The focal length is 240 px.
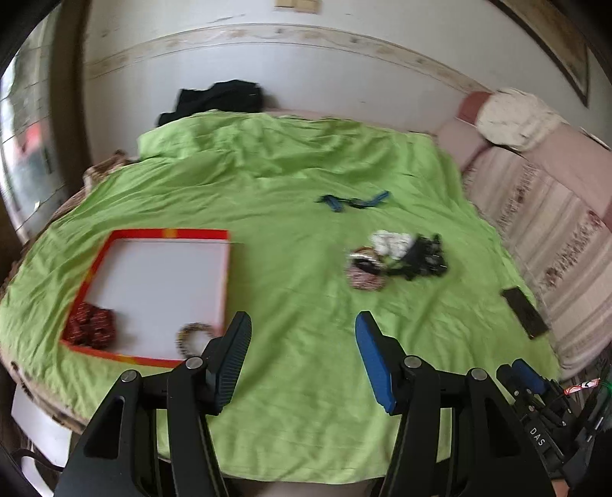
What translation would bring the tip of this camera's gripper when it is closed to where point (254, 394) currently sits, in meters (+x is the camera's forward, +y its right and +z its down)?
(0.110, -0.058, 0.131)

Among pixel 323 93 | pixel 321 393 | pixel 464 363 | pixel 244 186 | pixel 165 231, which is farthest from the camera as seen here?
pixel 323 93

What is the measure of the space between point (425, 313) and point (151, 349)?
434 mm

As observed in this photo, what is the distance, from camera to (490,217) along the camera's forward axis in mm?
591

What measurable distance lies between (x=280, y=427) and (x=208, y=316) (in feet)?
0.589

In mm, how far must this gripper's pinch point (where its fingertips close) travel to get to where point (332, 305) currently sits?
245

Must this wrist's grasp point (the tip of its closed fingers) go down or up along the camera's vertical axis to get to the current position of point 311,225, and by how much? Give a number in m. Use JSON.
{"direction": "up", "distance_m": 0.102}

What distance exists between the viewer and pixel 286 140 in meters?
0.646

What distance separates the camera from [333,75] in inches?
29.04

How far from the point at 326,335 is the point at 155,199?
52.6 cm

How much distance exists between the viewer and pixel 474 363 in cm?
28.6

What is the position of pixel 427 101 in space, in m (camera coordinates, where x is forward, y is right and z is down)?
(0.787, 0.558, -0.695)

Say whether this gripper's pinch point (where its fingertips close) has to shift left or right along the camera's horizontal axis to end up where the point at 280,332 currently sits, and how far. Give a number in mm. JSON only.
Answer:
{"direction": "left", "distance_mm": 32}

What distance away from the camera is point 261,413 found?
0.225 m

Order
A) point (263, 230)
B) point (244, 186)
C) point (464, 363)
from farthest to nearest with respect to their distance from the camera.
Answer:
point (244, 186) > point (263, 230) > point (464, 363)

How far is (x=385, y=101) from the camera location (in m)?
0.809

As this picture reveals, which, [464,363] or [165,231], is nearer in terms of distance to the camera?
[464,363]

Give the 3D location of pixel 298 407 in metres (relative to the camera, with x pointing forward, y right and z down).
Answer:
(0.236, -0.006, 0.179)

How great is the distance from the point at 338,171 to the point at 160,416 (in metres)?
0.702

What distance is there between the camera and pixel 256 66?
69.8 centimetres

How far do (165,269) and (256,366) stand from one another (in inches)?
8.97

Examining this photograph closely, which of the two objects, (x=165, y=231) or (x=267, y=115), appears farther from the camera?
(x=267, y=115)

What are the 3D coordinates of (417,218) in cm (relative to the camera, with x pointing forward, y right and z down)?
(60.2, 31.9, -10.4)

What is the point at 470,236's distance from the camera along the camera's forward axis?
1.826 feet

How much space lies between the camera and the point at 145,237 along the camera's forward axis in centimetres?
39.6

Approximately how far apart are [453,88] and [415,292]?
3.371 feet

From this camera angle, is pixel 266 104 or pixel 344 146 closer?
pixel 344 146
